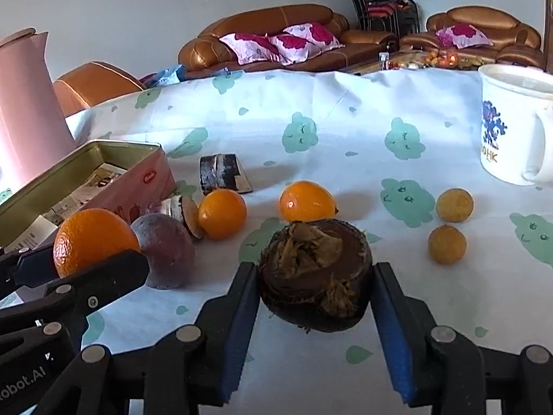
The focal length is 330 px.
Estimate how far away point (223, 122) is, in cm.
41.8
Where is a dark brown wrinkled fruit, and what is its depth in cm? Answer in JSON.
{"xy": [317, 278], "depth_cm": 10.6}
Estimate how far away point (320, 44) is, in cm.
284.8
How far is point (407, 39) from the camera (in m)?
3.184
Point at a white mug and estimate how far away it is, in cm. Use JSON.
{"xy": [520, 128], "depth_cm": 23.9}
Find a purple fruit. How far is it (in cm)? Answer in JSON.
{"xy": [163, 250], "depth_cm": 18.6}
